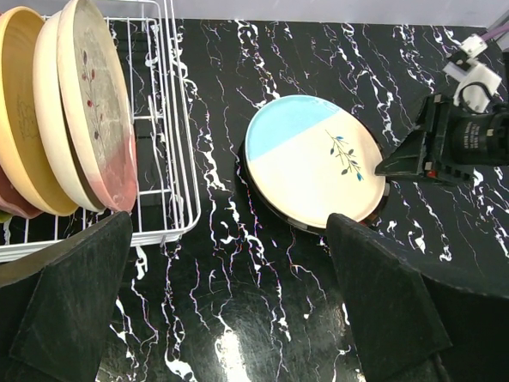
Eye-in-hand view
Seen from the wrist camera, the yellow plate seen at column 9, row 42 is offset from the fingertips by 17.6 centimeters left.
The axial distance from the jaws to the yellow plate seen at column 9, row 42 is 16.6 centimeters.
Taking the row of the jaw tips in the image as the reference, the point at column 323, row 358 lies below it.
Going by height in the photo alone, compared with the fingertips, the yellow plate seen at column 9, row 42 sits higher.
